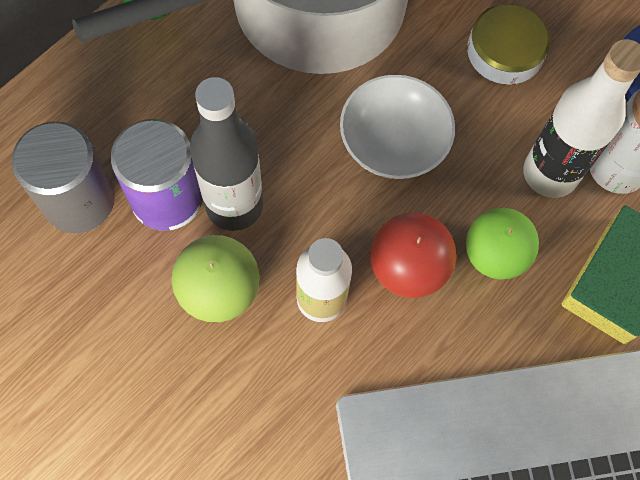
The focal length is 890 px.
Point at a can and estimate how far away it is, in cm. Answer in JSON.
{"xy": [157, 173], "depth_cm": 80.6}
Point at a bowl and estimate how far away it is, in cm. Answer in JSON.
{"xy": [397, 126], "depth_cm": 94.6}
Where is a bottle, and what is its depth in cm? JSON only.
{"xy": [226, 158], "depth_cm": 76.0}
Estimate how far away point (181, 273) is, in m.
0.820
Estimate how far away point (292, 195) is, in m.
0.921
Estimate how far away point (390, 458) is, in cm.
82.2
